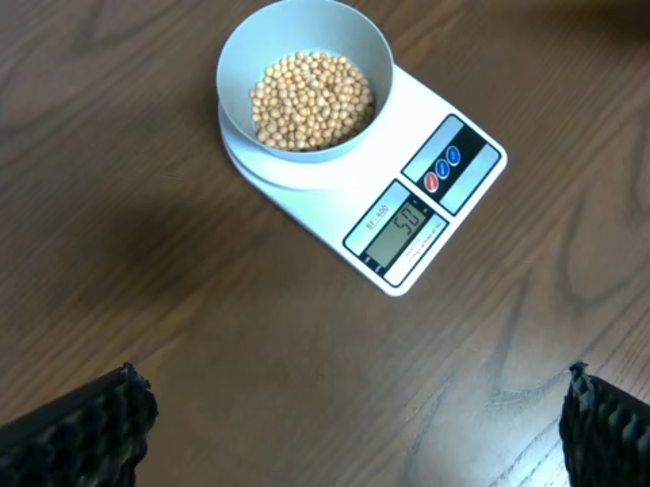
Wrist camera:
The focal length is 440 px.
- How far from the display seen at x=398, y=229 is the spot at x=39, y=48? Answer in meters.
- approx. 0.366 m
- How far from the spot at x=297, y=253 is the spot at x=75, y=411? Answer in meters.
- approx. 0.281 m
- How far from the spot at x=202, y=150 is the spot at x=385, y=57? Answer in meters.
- approx. 0.175 m
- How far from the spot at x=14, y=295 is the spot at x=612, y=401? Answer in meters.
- approx. 0.417 m
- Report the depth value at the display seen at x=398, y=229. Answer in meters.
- approx. 0.337 m
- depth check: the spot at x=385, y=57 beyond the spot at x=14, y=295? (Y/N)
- N
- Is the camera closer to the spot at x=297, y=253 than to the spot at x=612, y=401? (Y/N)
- N
